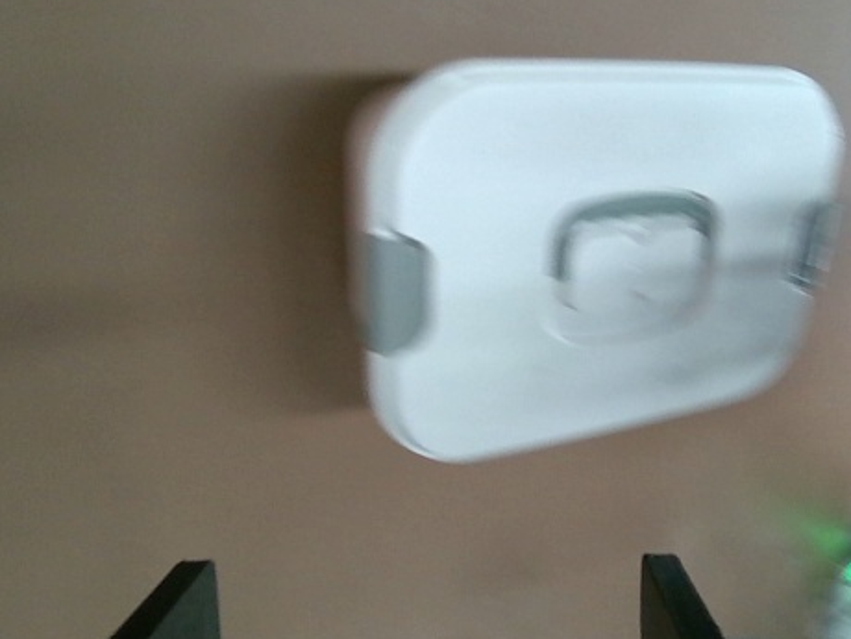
1. Compared with the jaws, is the box at (596, 245) on the left or the right?
Right
2. How far do you have to raise or lower the gripper, in its own frame, to point straight at the box at (596, 245)?
Up 70 mm
3. Is the gripper going to be short of the box at (596, 245) even after moving 650 mm in the direction it points? True or false?
False
